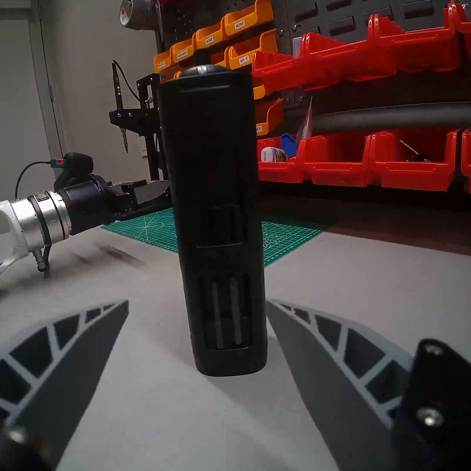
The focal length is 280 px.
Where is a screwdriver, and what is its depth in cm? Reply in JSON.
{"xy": [213, 181], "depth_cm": 16.4}
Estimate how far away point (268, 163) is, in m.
0.488
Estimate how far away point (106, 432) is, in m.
0.162
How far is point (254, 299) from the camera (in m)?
0.183
